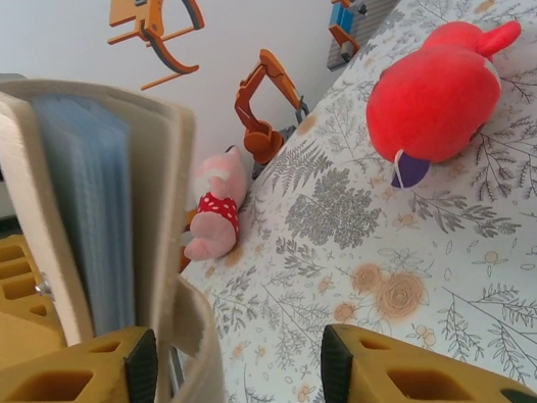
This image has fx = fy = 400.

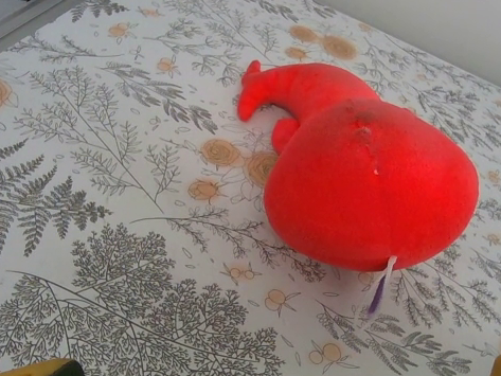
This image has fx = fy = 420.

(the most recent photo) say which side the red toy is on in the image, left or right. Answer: right
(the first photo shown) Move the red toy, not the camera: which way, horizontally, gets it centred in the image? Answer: left
